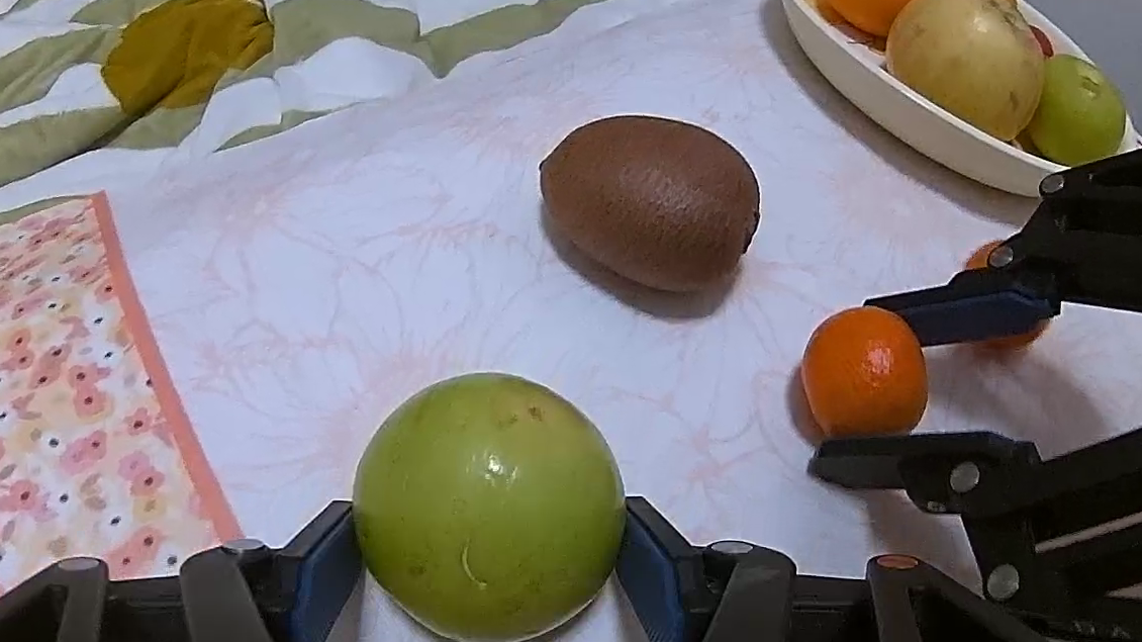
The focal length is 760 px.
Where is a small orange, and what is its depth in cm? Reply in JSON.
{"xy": [862, 373], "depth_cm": 16.9}
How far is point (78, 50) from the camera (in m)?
0.547
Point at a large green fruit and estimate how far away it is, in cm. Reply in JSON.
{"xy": [486, 491], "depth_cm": 12.2}
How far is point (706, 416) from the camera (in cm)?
19.3
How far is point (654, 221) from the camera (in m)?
0.188
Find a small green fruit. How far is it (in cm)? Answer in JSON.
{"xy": [1081, 117], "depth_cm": 23.7}
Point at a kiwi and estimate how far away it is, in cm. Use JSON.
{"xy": [654, 199], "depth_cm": 18.8}
